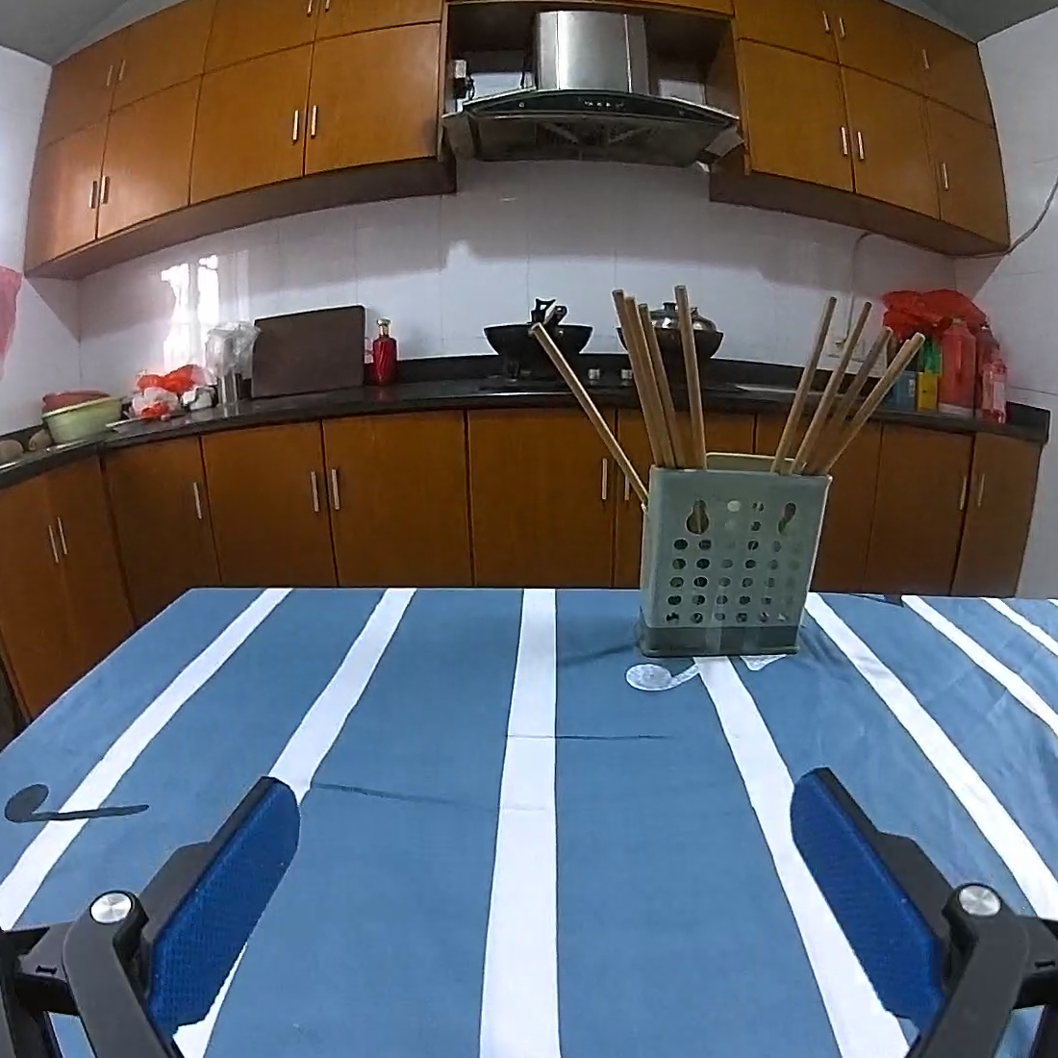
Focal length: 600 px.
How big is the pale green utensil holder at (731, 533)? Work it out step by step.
Physical size ≈ 15.6 cm
Opposite edges: (725, 654), (740, 454)
Apparent size = √((740 - 725)² + (654 - 454)²) = 201 px
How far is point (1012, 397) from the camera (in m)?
1.598
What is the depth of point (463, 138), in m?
1.391
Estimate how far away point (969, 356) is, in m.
1.526
